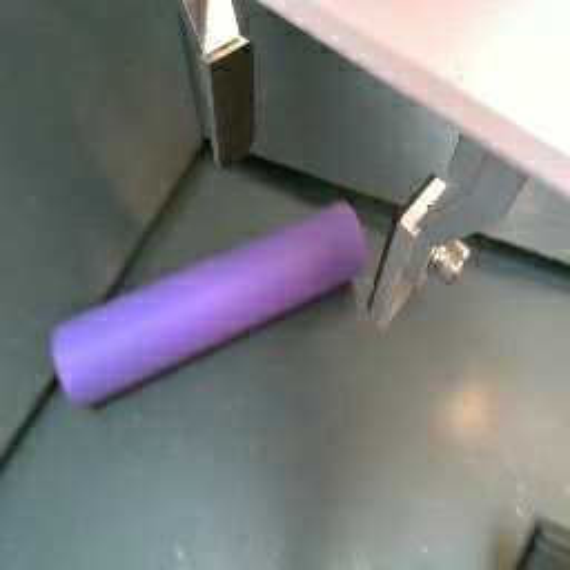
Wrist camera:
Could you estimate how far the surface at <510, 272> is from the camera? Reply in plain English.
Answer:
Maybe 20.4cm.
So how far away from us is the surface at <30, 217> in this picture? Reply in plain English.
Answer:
I'd estimate 16.9cm.
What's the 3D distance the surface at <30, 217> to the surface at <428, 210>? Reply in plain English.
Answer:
Looks like 18.0cm.
